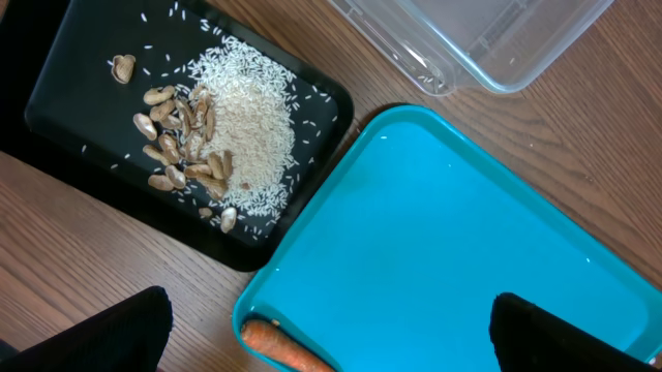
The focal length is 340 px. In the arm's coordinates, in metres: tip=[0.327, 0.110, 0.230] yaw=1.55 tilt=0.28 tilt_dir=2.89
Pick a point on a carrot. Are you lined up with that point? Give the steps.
Carrot: pixel (263, 337)
Going straight down, the gripper lands at: (315, 177)
Gap right in the image ≈ -0.052 m
Gap up in the image ≈ -0.157 m
Image right, in the arm's axes = (cos(yaw), sin(yaw)) = (cos(1.55), sin(1.55)) = (0.021, 1.000)
Image up, in the arm's axes = (-sin(yaw), cos(yaw)) = (-1.000, 0.021)
Move = gap right × image right + gap up × image up = -0.052 × (0.021, 1.000) + (-0.157) × (-1.000, 0.021) = (0.156, -0.055) m
Target = tip + move = (0.327, 0.110) + (0.156, -0.055) = (0.483, 0.055) m
Length of the move = √(0.156² + (-0.055)²) = 0.165 m
Lined up (within 0.02 m)? 0.165 ≥ 0.02, so no
